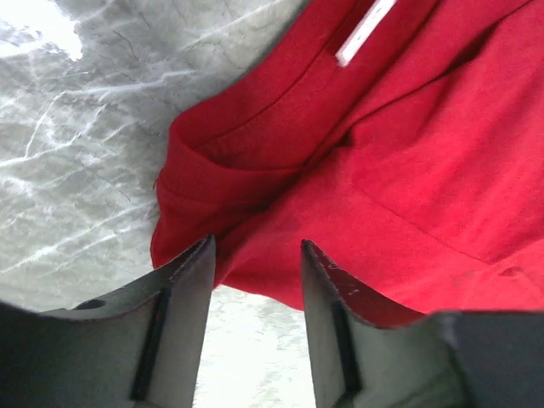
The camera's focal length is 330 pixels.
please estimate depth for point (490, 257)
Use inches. 9.4 inches
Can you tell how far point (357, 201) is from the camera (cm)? 17.0 centimeters
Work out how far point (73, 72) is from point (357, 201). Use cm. 13.2 centimeters
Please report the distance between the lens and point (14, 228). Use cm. 13.5 centimeters
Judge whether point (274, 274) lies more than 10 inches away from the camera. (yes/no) no
